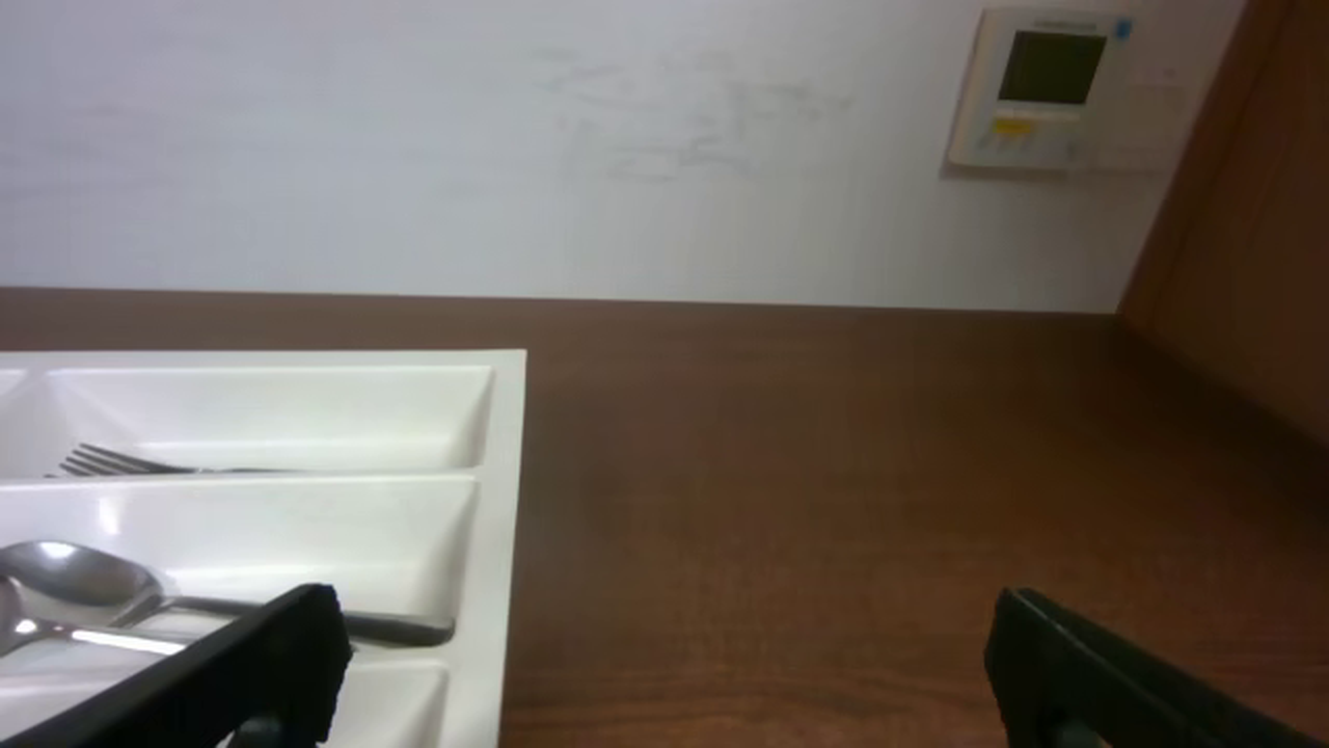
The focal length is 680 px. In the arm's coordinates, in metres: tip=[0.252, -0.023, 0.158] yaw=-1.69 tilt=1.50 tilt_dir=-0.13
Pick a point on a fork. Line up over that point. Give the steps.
Fork: pixel (94, 460)
Going straight down, the gripper lands: below the image
Error right in the image: about -0.299 m
Error up in the image: about 0.227 m
Image right, in the arm's axes = (cos(yaw), sin(yaw)) = (cos(-1.69), sin(-1.69)) = (-0.119, -0.993)
Image up, in the arm's axes = (-sin(yaw), cos(yaw)) = (0.993, -0.119)
Move = error right * image right + error up * image up = -0.299 * (-0.119, -0.993) + 0.227 * (0.993, -0.119) = (0.261, 0.270) m
Goal = tip + move = (0.252, -0.023) + (0.261, 0.270) = (0.513, 0.247) m
Length of the move = sqrt(0.261^2 + 0.270^2) = 0.376 m
Lined up before the move (within 0.02 m)? 0.376 >= 0.02, so no
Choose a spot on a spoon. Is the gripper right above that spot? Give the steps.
Spoon: pixel (71, 572)
Going straight down, the gripper lands: below the image
Error right in the image: about -0.245 m
Error up in the image: about 0.143 m
Image right, in the arm's axes = (cos(yaw), sin(yaw)) = (cos(-1.69), sin(-1.69)) = (-0.119, -0.993)
Image up, in the arm's axes = (-sin(yaw), cos(yaw)) = (0.993, -0.119)
Move = error right * image right + error up * image up = -0.245 * (-0.119, -0.993) + 0.143 * (0.993, -0.119) = (0.171, 0.226) m
Goal = tip + move = (0.252, -0.023) + (0.171, 0.226) = (0.423, 0.203) m
Length of the move = sqrt(0.171^2 + 0.226^2) = 0.283 m
Lined up (within 0.02 m)? 0.283 >= 0.02, so no
